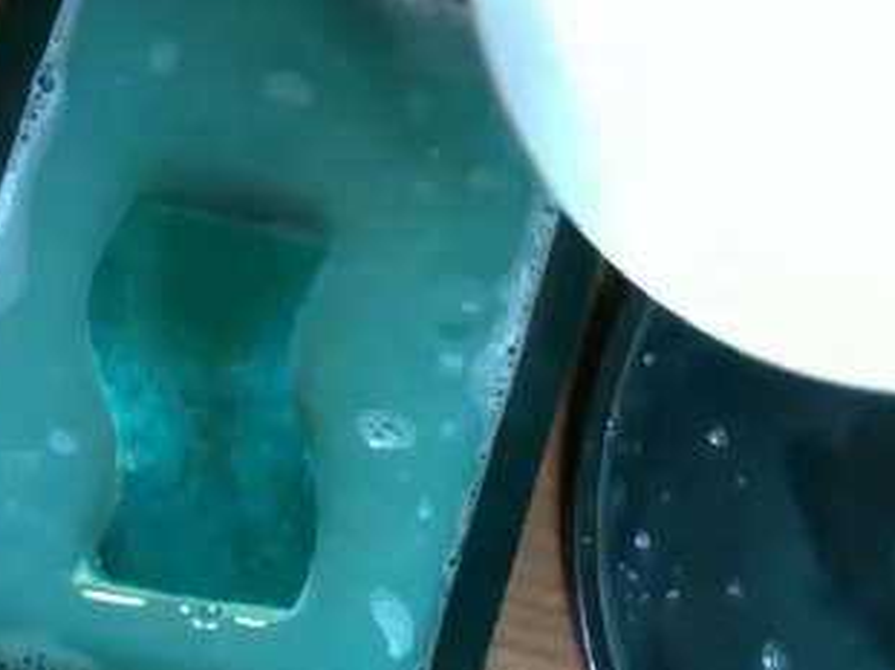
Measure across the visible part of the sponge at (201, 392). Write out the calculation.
Actual span ≈ 12.1 cm
Edges: (195, 597), (207, 213)
Span in the image = √((207 - 195)² + (597 - 213)²) = 384 px
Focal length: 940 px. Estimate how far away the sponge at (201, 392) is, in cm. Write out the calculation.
Depth = focal length · actual span / span in the image = 940 · 12.1 / 384 = 29.6 cm
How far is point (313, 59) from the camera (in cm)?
30.8
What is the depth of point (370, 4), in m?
0.311
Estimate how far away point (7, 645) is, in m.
0.289
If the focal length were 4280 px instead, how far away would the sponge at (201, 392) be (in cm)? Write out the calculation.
Depth = focal length · actual span / span in the image = 4280 · 12.1 / 384 = 134.9 cm
